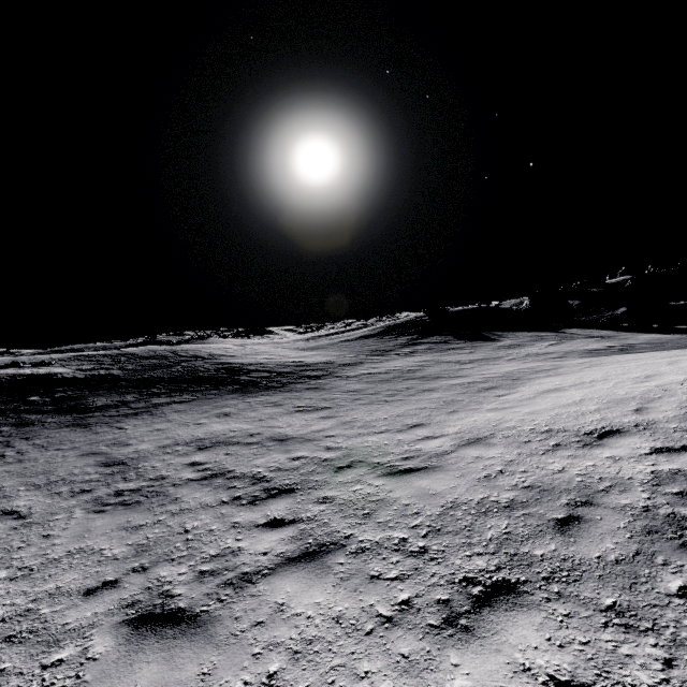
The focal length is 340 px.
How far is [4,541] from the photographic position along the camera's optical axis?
19.6 feet

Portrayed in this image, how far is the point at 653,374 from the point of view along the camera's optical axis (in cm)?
866

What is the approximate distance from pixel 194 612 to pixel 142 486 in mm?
4760

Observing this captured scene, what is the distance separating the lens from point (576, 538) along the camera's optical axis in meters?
3.71

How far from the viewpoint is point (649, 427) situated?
5742 millimetres

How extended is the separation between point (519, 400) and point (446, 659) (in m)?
7.86

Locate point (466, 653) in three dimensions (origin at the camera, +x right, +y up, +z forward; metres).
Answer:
(0.98, -2.47, 2.74)

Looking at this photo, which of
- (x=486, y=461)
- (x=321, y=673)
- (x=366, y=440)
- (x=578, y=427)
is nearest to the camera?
(x=321, y=673)

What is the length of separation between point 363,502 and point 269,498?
185 centimetres

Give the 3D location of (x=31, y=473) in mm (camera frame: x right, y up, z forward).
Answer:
(-8206, -3432, 9039)

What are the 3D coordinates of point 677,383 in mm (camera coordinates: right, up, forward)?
(7248, -872, 7445)

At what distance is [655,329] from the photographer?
971 inches

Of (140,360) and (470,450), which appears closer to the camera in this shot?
(470,450)

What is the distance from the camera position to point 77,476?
8.57 meters

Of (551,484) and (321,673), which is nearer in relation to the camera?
(321,673)

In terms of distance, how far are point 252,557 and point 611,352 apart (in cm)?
1703

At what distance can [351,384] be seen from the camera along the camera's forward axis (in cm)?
1555

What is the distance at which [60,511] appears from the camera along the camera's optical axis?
686 centimetres

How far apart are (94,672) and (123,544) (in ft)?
8.09

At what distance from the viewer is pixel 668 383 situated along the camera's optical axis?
760 cm

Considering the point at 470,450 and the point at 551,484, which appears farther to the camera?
the point at 470,450

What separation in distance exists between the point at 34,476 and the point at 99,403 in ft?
26.3

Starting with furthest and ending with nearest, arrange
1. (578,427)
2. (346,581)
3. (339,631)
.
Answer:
1. (578,427)
2. (346,581)
3. (339,631)
